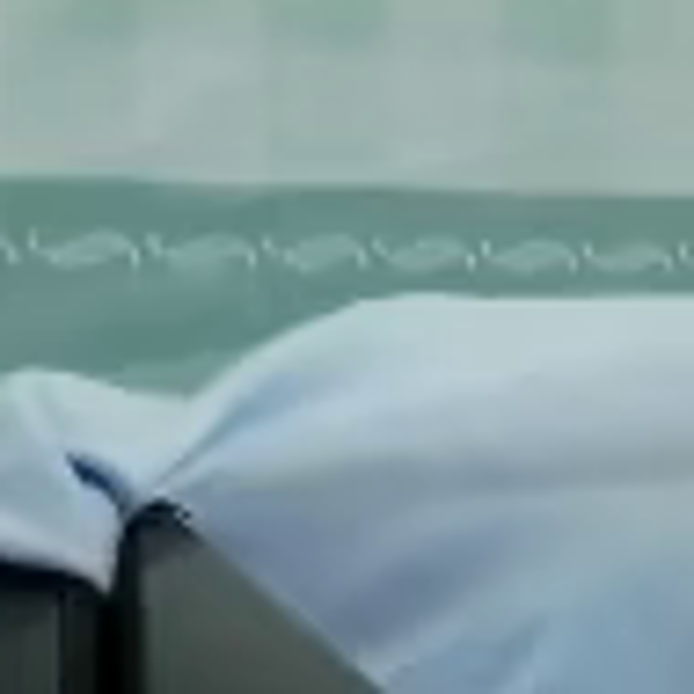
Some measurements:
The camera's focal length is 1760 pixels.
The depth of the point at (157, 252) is 47.0cm.
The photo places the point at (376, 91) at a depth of 50.5cm.
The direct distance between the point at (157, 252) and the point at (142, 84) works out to 4.6cm.
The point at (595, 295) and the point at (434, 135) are 6.9cm apart.
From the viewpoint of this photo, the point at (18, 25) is 45.8cm away.
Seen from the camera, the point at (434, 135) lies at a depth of 51.2cm.
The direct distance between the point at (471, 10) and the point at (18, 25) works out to 13.9cm.
